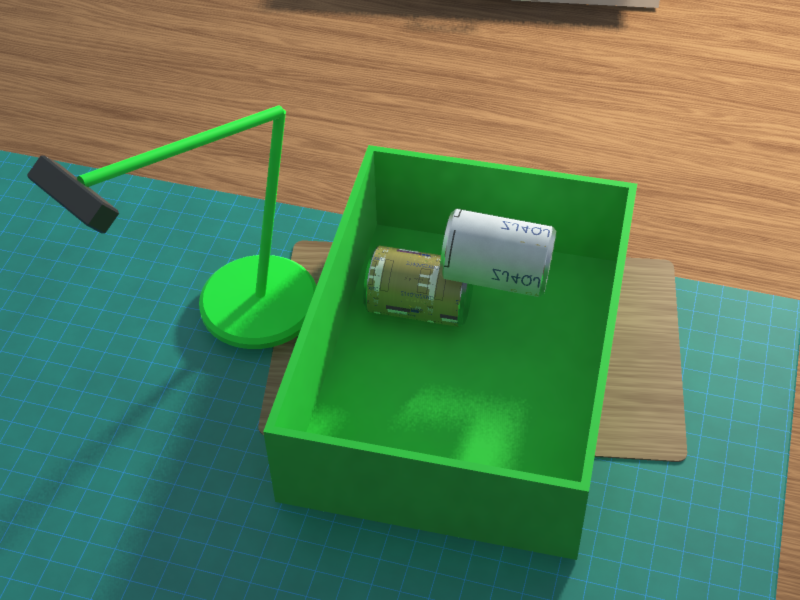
At what distance from the camera does point [282, 28] appear? 3.19 metres
Order point [634, 214] and point [420, 366] by distance to the camera: which is closest? point [420, 366]
Pick the nearer of point [381, 382] and point [763, 74]. point [381, 382]
Judging from the image, how far is point [381, 382] from the can located at [497, 252]? 0.19 metres
Depth to the can located at [497, 252], please. 1.29 metres
